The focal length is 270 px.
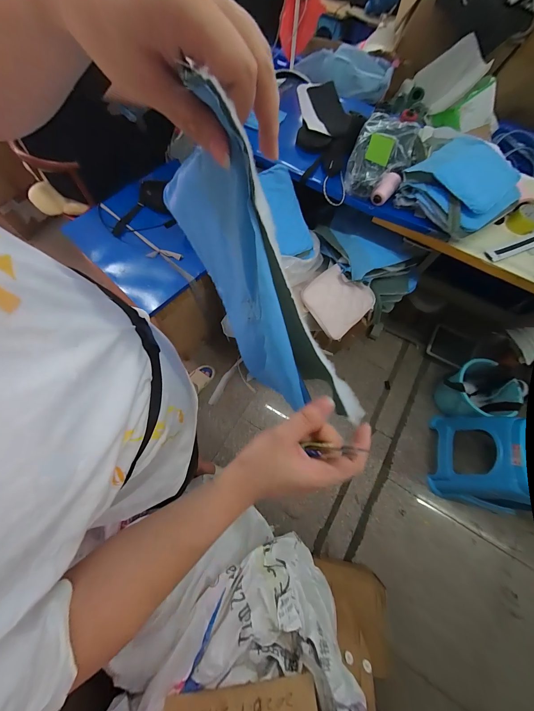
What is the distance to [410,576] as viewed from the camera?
113.3cm

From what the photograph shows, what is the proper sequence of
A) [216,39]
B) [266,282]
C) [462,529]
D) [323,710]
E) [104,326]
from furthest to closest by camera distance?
[462,529]
[323,710]
[104,326]
[266,282]
[216,39]

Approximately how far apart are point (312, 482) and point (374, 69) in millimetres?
1854

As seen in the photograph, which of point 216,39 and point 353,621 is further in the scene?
point 353,621

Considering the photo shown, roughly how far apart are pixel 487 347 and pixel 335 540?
1153mm

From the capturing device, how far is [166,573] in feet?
0.931

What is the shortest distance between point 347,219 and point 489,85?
83.5 cm

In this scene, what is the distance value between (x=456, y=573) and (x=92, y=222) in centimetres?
200.5

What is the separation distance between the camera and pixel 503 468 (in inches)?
36.89

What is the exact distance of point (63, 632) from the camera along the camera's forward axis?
0.246 meters

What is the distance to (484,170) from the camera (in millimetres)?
810

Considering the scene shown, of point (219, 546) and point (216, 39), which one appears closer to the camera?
point (216, 39)

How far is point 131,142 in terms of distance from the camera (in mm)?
1328

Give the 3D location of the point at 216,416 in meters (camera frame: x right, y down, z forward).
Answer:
(-0.246, 0.287, 1.337)

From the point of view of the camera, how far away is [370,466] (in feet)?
4.033

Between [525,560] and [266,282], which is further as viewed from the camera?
[525,560]

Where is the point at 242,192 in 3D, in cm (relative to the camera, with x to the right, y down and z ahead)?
(-2.0, -13.2, 21.1)

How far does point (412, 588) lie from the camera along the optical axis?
3.680ft

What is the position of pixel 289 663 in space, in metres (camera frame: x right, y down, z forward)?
(0.050, 0.671, 0.631)

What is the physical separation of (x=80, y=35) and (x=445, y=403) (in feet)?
5.115

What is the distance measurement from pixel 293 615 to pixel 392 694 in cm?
72.5

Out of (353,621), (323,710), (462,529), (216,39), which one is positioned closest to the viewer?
(216,39)

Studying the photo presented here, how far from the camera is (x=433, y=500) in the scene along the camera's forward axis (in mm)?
1191
